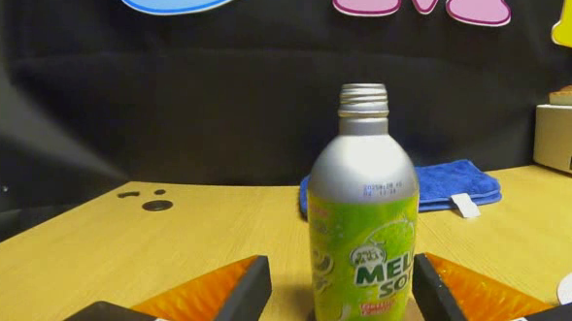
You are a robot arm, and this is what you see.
The camera's distance to the bottle located at (364, 228) comes out to 149 mm.
Looking through the camera, the spot at pixel (531, 205) is about 379 mm away.
The spot at pixel (454, 236) sits 341 mm from the camera.
The spot at pixel (378, 208) is at a depth of 146 mm.
Given the spot at pixel (296, 259) and the spot at pixel (244, 39), the farther one from the lens is the spot at pixel (244, 39).
